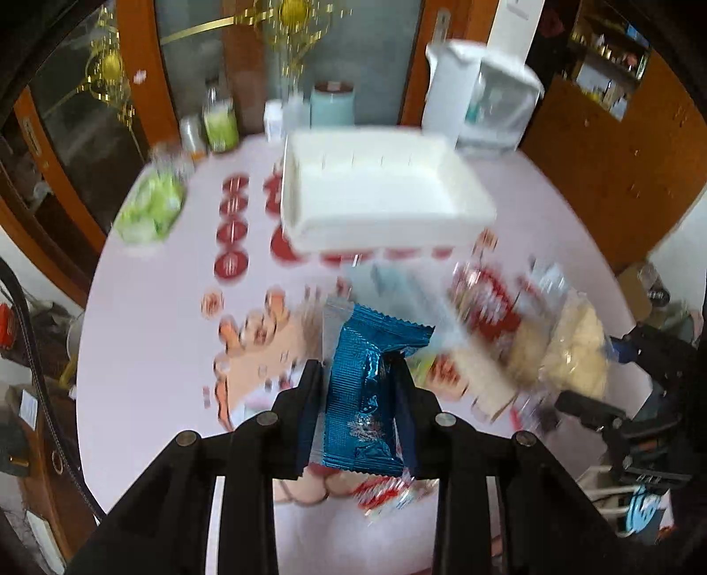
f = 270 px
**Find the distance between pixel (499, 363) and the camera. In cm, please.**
33 cm

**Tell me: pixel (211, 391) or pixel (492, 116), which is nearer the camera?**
Pixel (211, 391)

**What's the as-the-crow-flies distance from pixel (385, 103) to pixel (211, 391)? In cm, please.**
77 cm

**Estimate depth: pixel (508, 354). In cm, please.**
33 cm

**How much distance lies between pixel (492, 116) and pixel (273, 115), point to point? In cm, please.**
50 cm

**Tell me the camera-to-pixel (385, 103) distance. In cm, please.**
60 cm

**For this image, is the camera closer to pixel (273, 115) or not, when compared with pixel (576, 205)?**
Yes

